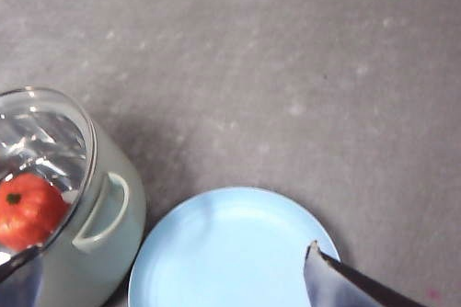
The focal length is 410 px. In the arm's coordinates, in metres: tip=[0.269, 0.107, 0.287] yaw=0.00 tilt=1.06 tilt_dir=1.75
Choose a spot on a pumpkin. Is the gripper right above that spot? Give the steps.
Pumpkin: at (21, 211)
Spot straight below the gripper: below the picture
Gap right in the picture ≈ -0.203 m
Gap up in the picture ≈ 0.156 m
Picture right, in the arm's axes = (cos(yaw), sin(yaw)) = (cos(0.00), sin(0.00)) = (1.000, 0.000)
Picture up, in the arm's axes = (-sin(yaw), cos(yaw)) = (0.000, 1.000)
Move = gap right × picture right + gap up × picture up = -0.203 × (1.000, 0.000) + 0.156 × (0.000, 1.000) = (-0.203, 0.156) m
New position = tip + move = (0.269, 0.107) + (-0.203, 0.156) = (0.066, 0.263) m
Length of the move = √((-0.203)² + 0.156²) = 0.256 m
Lined up (within 0.02 m)? 0.256 ≥ 0.02, so no
